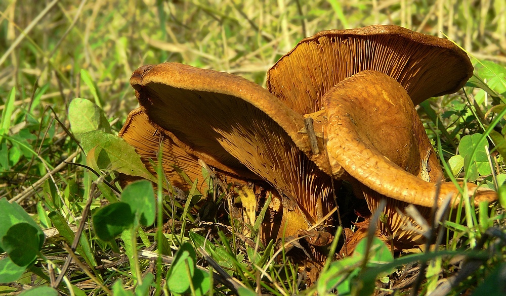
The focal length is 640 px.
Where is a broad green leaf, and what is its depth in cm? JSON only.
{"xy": [114, 154], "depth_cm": 22.4}
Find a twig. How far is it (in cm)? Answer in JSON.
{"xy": [77, 234], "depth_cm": 17.9}
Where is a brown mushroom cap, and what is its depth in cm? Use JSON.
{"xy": [236, 131], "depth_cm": 20.0}
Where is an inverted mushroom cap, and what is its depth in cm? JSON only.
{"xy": [368, 53], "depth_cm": 20.6}
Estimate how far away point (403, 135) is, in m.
0.194
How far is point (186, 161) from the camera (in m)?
0.243
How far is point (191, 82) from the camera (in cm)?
17.8
